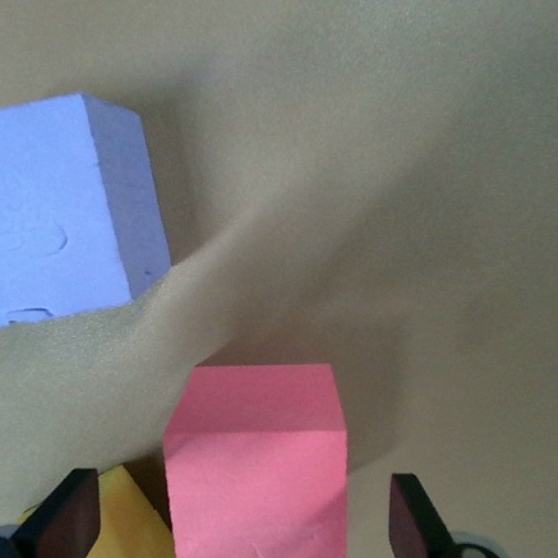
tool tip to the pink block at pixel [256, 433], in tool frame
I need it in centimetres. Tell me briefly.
Estimate: 0.4 cm right, 2.3 cm up and 0.2 cm back.
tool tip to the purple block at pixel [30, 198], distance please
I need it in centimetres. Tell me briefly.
11.4 cm from the fingertips.
